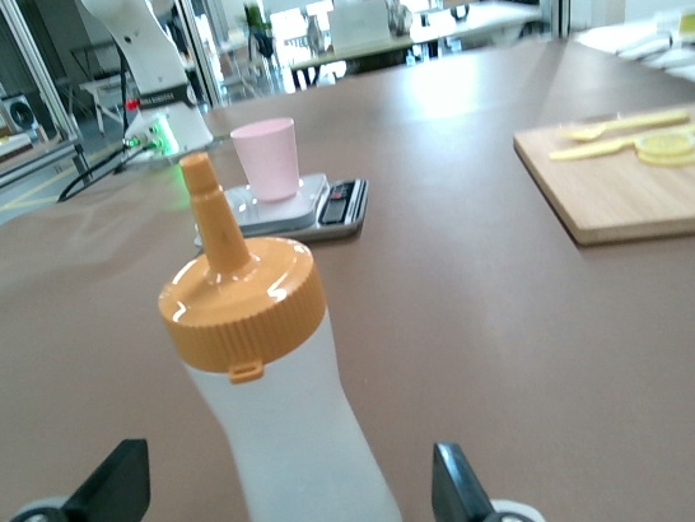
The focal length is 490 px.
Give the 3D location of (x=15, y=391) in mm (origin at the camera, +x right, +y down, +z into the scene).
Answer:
(-284, 112, 404)

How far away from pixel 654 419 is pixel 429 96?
101.4 centimetres

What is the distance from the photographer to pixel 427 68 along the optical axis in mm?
1558

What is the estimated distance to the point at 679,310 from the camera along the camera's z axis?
343mm

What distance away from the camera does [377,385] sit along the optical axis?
332 mm

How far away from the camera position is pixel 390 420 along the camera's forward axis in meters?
0.302

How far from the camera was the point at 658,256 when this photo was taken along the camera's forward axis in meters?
0.406

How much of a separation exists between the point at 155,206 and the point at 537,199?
58.0cm

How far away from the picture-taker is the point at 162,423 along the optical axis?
1.105ft

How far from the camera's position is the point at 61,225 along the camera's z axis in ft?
2.680

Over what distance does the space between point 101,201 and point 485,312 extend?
0.781 meters

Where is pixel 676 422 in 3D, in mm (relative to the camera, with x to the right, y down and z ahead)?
(175, 86, 265)

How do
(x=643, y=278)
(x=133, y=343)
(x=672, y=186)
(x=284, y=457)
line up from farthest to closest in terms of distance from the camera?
1. (x=672, y=186)
2. (x=133, y=343)
3. (x=643, y=278)
4. (x=284, y=457)

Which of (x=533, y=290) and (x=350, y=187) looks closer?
(x=533, y=290)

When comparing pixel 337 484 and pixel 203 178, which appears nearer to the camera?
pixel 203 178

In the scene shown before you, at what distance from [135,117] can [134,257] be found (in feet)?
1.992

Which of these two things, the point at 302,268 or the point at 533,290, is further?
the point at 533,290

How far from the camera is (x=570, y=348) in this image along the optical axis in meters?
0.331

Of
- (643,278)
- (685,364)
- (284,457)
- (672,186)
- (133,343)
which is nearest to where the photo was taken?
(284,457)

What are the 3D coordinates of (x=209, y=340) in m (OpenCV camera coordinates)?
(-0.040, 0.023, 0.139)

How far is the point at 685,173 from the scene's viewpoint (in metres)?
0.496

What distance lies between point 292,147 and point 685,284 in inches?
15.88

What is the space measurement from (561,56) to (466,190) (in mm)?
888
